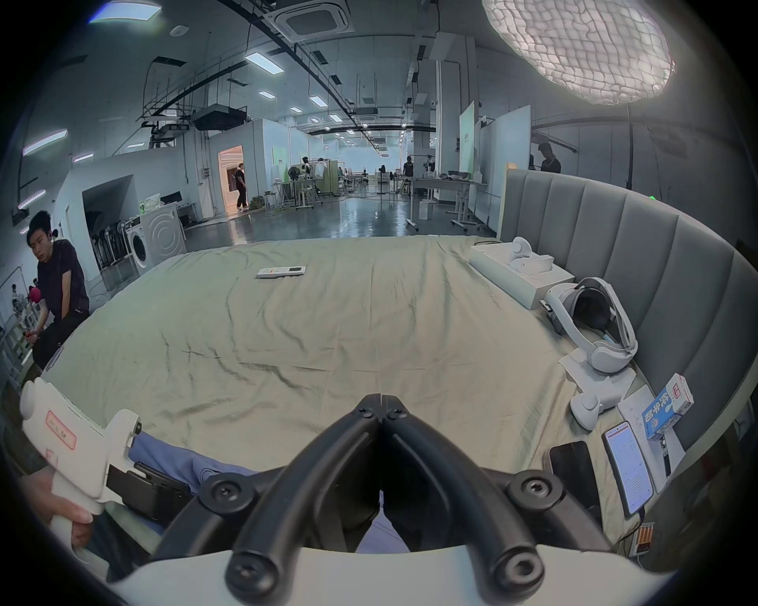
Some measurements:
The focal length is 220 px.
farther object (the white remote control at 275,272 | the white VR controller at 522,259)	white remote control
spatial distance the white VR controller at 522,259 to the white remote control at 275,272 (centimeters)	72.6
